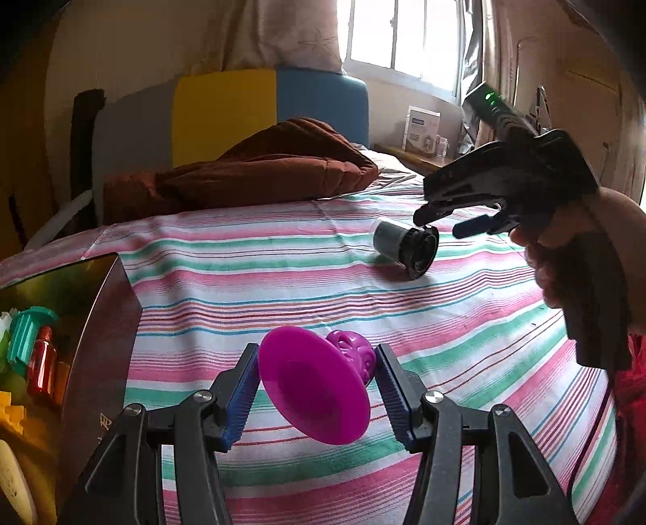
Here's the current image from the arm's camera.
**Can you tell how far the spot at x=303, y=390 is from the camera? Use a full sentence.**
The camera is separated from the spot at x=303, y=390 by 4 in.

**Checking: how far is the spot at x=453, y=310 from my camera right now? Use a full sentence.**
The distance from the camera to the spot at x=453, y=310 comes out to 8 in.

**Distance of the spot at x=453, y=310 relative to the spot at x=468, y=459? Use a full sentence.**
Between the spot at x=468, y=459 and the spot at x=453, y=310, the distance is 6 in.

